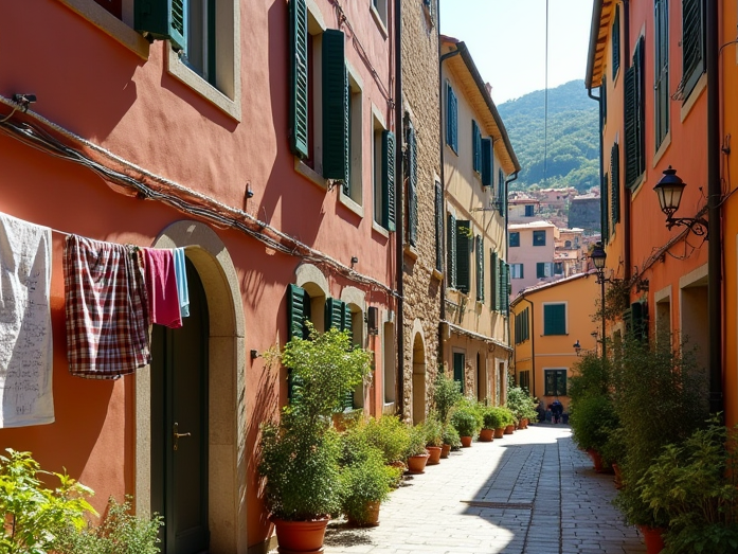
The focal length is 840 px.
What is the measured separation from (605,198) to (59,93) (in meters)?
14.0

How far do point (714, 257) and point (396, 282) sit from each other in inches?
289

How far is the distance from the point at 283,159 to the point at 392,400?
618 centimetres

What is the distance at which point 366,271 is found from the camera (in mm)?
11871

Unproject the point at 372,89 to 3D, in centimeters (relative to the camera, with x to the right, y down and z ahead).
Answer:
(3, -268, 1220)

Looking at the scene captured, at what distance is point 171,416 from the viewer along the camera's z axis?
6.53m

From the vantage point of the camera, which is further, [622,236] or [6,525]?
[622,236]

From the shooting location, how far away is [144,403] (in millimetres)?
5616

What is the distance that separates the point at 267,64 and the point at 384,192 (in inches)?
206

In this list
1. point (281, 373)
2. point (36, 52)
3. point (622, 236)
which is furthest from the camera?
point (622, 236)

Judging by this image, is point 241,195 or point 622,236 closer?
point 241,195

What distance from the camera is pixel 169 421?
6.52m

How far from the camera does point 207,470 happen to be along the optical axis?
714 cm

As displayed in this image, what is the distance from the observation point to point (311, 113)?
9741 millimetres

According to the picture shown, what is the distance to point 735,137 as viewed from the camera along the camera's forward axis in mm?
6283

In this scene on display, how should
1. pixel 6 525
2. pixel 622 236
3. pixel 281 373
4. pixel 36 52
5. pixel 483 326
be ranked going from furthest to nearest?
pixel 483 326, pixel 622 236, pixel 281 373, pixel 36 52, pixel 6 525

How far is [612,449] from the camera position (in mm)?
10230

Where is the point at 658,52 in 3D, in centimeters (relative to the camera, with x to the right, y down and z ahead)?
(331, -257, 997)

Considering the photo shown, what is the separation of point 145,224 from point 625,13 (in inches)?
385

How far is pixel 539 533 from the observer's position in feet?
28.3

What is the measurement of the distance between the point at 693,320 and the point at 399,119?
6.68m

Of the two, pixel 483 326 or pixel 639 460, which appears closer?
pixel 639 460

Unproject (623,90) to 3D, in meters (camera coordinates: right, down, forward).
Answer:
(3.93, -2.88, 13.39)
